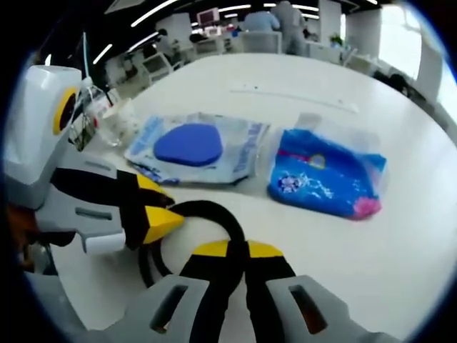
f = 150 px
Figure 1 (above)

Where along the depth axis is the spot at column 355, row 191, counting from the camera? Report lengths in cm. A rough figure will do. about 12 cm
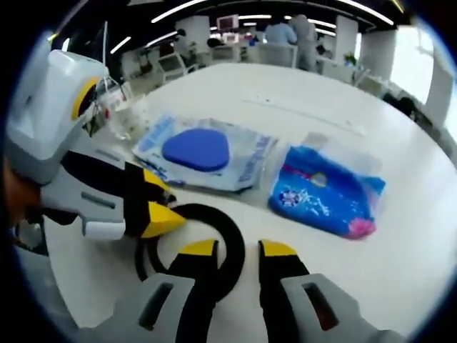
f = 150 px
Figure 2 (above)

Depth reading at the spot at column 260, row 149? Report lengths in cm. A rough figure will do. about 18 cm
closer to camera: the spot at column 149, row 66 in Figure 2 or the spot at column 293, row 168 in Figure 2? the spot at column 293, row 168 in Figure 2
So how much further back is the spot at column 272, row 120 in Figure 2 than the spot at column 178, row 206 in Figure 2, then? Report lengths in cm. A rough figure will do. about 11 cm
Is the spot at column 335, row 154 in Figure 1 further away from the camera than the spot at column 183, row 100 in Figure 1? no
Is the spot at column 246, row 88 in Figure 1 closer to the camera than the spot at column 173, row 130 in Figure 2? no
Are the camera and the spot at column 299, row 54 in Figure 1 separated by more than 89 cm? yes
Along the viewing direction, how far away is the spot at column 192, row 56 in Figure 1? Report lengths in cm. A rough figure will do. about 236 cm
